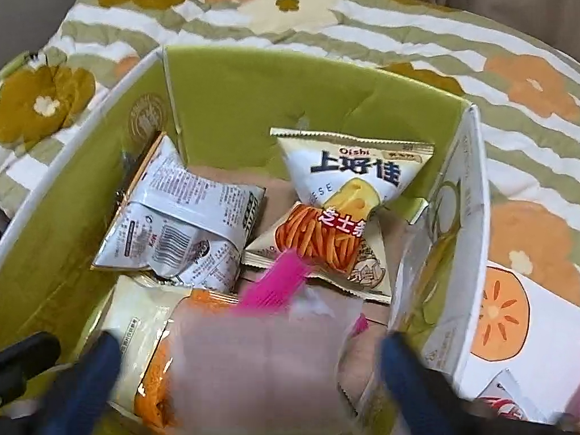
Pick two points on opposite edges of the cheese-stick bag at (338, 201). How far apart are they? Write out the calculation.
Physical size ≈ 9.9 cm
Opposite edges: (322, 278), (352, 136)
Size in pixels = √((352 − 322)² + (278 − 136)²) = 145 px
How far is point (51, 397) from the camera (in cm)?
7.1
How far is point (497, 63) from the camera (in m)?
0.607
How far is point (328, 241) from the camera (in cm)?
21.6
